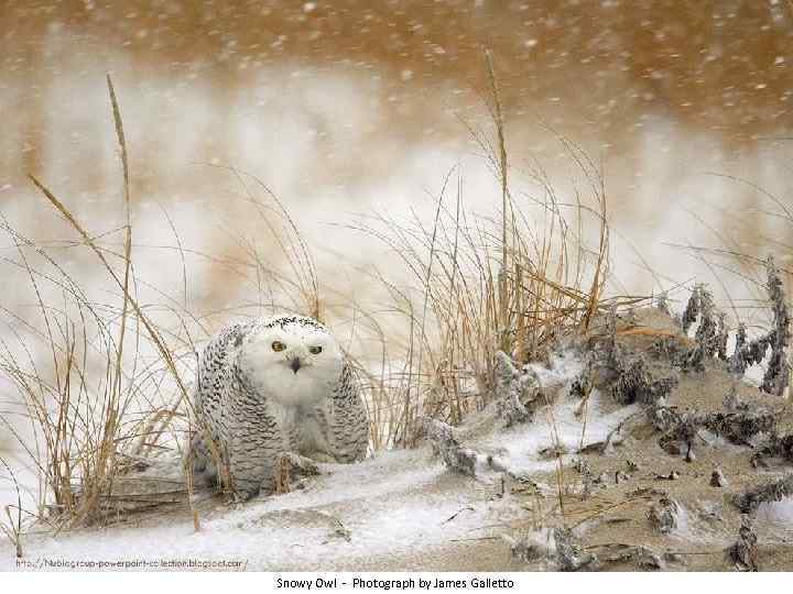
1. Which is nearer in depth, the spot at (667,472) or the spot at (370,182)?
The spot at (667,472).
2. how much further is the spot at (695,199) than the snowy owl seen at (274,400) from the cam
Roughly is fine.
Around 0.9 m.
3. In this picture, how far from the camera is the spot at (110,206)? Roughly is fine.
Around 3.7 m.
